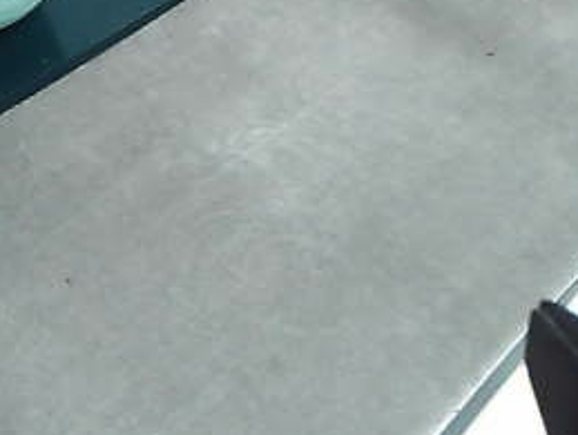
**Question:** How far apart are the spot at pixel (318,230) and the spot at pixel (304,295) in real space, point to point?
**Answer:** 37 millimeters

**Question:** Let me know the depth of the spot at pixel (68,206).
**Answer:** 456 millimeters

**Question:** I'd like the distance from the camera to the spot at pixel (460,199).
**Answer:** 513 millimeters

**Question:** I want to know how far the spot at pixel (123,201) is from the spot at pixel (326,157).
**Answer:** 107 millimeters

**Question:** How far does the camera sit from the spot at pixel (326,157)?
**Answer:** 509 millimeters

**Question:** depth of the spot at pixel (123,201)
**Answer:** 465 millimeters

